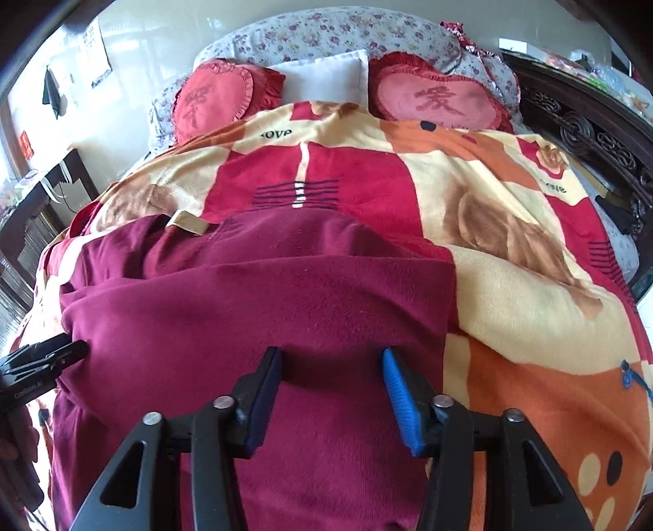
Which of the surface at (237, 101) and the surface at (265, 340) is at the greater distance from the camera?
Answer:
The surface at (237, 101)
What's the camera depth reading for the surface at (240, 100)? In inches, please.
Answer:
17.0 in
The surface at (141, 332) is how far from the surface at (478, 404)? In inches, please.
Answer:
8.9 in
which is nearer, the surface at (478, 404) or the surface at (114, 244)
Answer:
The surface at (478, 404)
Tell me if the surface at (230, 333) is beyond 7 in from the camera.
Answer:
No
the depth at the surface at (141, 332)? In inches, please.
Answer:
5.3 in
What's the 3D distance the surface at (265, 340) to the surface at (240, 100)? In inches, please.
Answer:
22.9 in
